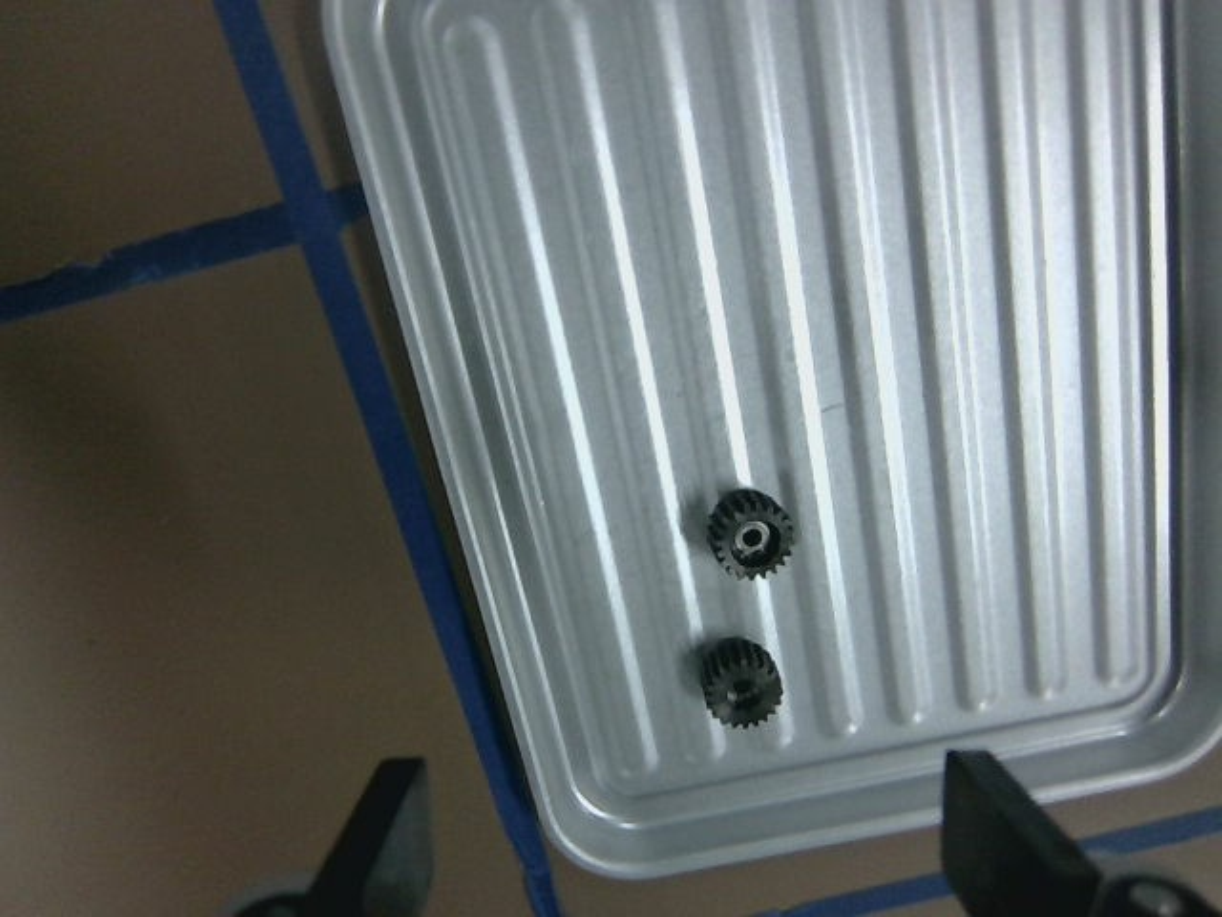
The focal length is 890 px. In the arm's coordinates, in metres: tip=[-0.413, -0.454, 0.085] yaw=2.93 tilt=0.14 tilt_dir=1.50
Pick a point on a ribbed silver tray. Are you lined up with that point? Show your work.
Ribbed silver tray: pixel (829, 256)
Where the gripper would land: (651, 591)
Error right in the picture ≈ 0.044 m
Error up in the picture ≈ 0.088 m
Picture right, in the arm's axes = (cos(yaw), sin(yaw)) = (cos(2.93), sin(2.93)) = (-0.978, 0.210)
Picture up, in the arm's axes = (-sin(yaw), cos(yaw)) = (-0.210, -0.978)
Move = error right × picture right + error up × picture up = 0.044 × (-0.978, 0.210) + 0.088 × (-0.210, -0.978) = (-0.062, -0.077) m
New position = tip + move = (-0.413, -0.454) + (-0.062, -0.077) = (-0.475, -0.531) m
Length of the move = √((-0.062)² + (-0.077)²) = 0.099 m
Lined up (within 0.02 m)? 0.099 ≥ 0.02, so no
